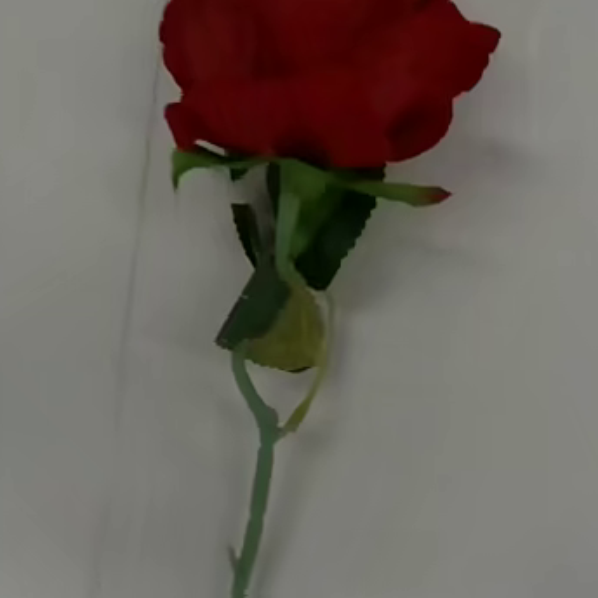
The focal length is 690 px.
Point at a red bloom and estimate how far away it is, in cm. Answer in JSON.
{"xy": [305, 30], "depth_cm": 15.2}
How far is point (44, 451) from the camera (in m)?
0.267
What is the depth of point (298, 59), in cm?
15.5
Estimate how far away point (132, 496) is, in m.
0.261
